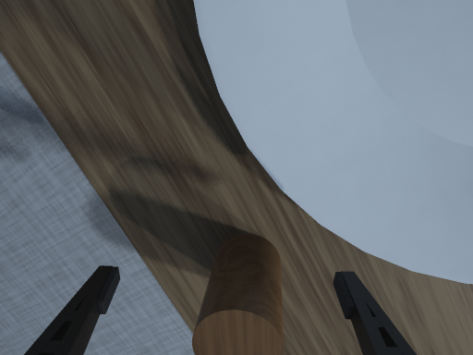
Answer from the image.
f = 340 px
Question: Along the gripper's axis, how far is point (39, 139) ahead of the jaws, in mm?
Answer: Still 69mm.

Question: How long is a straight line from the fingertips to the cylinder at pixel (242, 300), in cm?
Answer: Close to 1.3cm.

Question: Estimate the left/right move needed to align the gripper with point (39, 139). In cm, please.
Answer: Just about 9.4cm left.

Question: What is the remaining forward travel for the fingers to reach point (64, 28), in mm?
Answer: Point (64, 28) is 70mm ahead.

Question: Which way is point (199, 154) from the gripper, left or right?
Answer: Left!

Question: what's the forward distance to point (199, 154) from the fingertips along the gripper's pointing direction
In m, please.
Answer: Point (199, 154): 0.057m.

